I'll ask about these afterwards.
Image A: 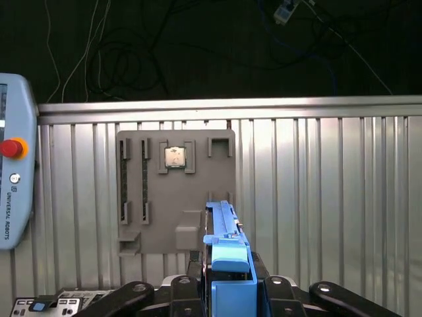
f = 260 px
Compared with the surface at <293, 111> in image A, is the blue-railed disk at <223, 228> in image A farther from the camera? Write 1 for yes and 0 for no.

0

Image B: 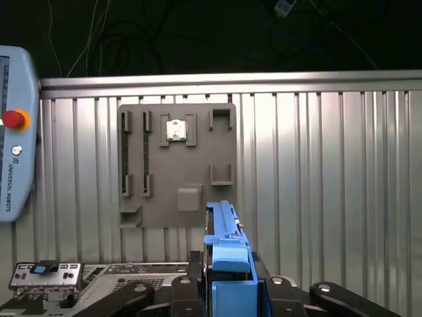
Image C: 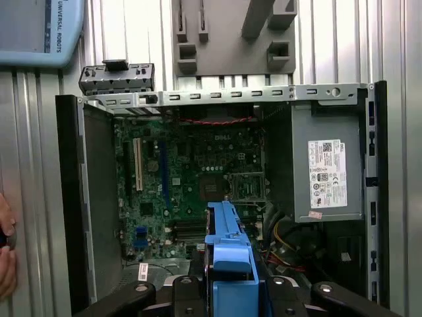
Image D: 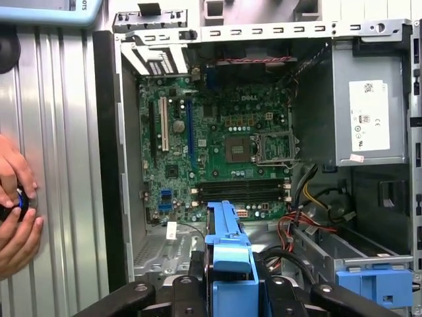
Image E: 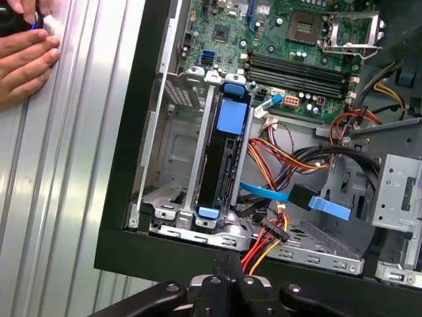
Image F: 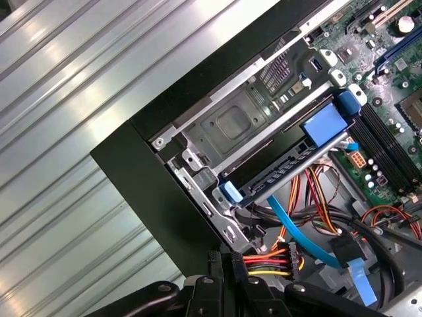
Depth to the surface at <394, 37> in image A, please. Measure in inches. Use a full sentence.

Judging by eye, the surface at <394, 37> in image A is 51.6 in from the camera.

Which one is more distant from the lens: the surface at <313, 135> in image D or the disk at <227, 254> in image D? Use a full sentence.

Checking the surface at <313, 135> in image D against the disk at <227, 254> in image D, the farther from the camera turns out to be the surface at <313, 135> in image D.

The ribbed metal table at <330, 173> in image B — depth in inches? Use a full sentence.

Seen from the camera, the ribbed metal table at <330, 173> in image B lies at a depth of 18.5 in.

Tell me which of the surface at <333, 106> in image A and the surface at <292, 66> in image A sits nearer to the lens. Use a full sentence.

The nearer to the camera, of the surface at <333, 106> in image A and the surface at <292, 66> in image A, is the surface at <333, 106> in image A.

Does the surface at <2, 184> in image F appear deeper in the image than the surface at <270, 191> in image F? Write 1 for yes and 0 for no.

1

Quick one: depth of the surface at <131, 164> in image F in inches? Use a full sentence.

The estimated depth of the surface at <131, 164> in image F from the camera is 6.9 in.

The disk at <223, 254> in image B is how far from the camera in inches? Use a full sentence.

The camera depth at the disk at <223, 254> in image B is 4.8 in.

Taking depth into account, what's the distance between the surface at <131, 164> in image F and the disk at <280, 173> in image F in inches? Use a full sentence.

Measured in 3D, the distance from the surface at <131, 164> in image F to the disk at <280, 173> in image F is 4.3 in.

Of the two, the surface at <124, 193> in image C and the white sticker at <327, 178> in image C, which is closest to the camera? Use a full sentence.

Between the white sticker at <327, 178> in image C and the surface at <124, 193> in image C, the nearer to the camera turns out to be the white sticker at <327, 178> in image C.

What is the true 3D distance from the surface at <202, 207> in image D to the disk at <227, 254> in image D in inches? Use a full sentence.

Between the surface at <202, 207> in image D and the disk at <227, 254> in image D, the distance is 12.2 in.

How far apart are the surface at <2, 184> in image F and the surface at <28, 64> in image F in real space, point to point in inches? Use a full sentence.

The distance separating the surface at <2, 184> in image F and the surface at <28, 64> in image F is roughly 6.6 in.

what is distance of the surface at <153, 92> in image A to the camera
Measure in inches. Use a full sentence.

The depth of the surface at <153, 92> in image A is 51.3 in.

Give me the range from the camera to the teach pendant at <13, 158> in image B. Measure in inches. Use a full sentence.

Along the camera's viewing axis, the teach pendant at <13, 158> in image B is 17.0 in out.

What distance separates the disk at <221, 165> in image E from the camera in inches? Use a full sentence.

The distance from the camera to the disk at <221, 165> in image E is 8.9 in.

